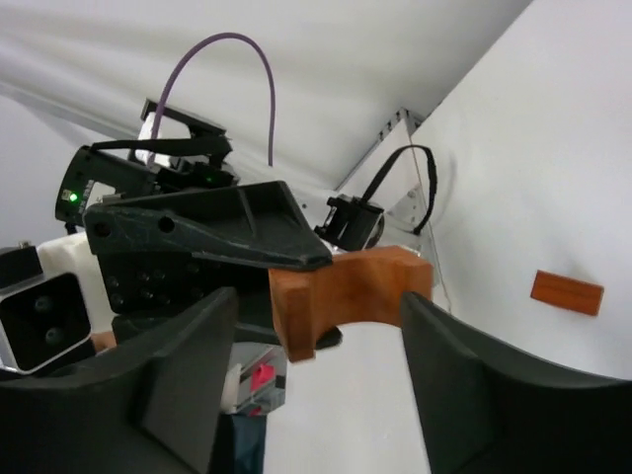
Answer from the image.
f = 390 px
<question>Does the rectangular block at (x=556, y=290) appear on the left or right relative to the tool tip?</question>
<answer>right</answer>
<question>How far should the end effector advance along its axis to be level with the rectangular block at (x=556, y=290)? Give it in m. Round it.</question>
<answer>0.13</answer>
